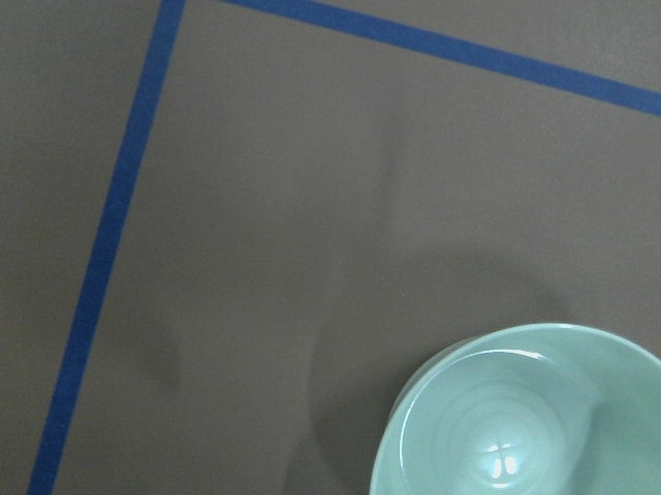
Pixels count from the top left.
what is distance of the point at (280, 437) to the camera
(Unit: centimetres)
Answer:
About 19.7 centimetres
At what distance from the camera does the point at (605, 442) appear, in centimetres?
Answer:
About 19.3 centimetres
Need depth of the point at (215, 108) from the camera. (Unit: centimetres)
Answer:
About 19.7 centimetres
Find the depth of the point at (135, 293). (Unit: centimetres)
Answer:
About 19.5 centimetres
